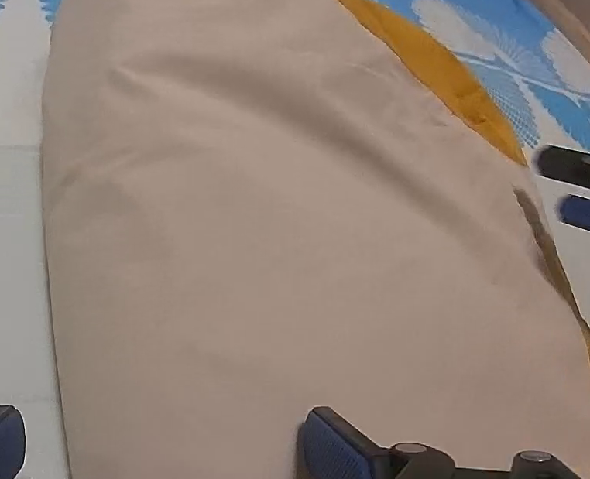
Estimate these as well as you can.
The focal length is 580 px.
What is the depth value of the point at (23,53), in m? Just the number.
0.354
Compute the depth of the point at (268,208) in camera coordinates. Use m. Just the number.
0.198
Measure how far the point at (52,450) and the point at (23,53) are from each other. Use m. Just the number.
0.275
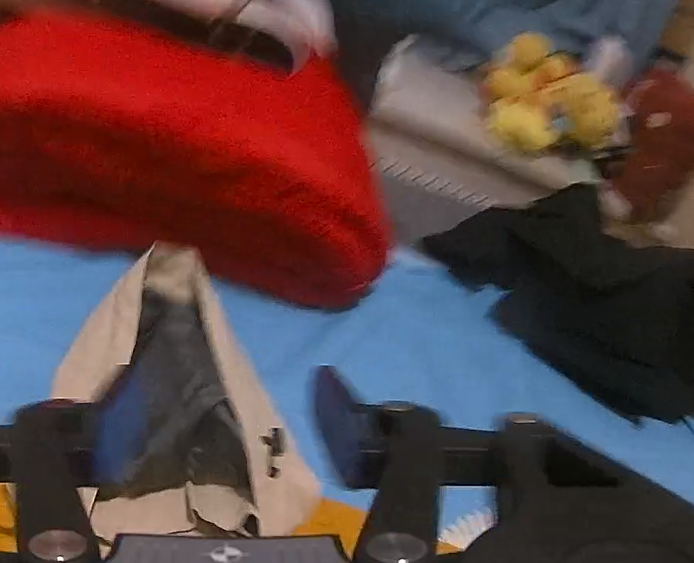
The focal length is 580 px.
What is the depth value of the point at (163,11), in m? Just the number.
0.585
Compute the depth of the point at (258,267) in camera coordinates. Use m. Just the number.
0.698
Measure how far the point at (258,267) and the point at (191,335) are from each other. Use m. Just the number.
0.190
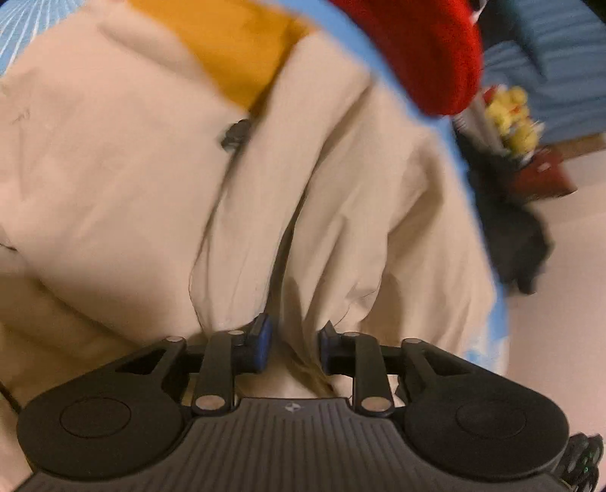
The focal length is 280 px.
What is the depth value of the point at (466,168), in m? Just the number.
0.736
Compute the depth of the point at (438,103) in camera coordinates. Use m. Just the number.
0.479
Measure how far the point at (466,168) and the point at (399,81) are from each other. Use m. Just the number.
0.440
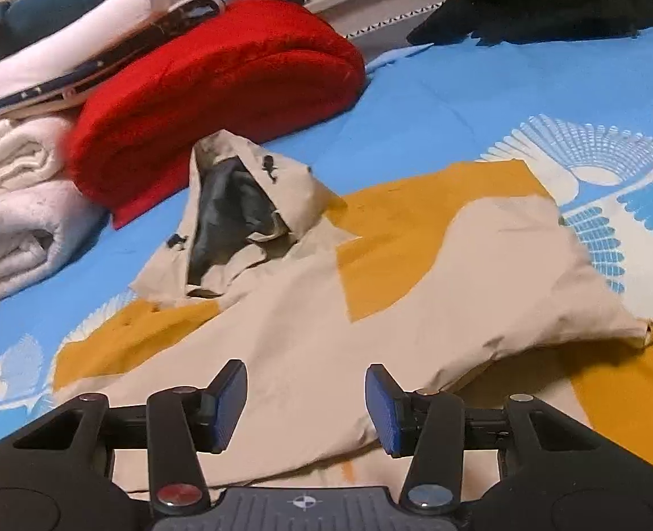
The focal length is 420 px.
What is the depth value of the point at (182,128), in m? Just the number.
0.700
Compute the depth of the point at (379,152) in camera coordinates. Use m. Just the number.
0.580
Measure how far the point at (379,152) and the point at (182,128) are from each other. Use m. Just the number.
0.358
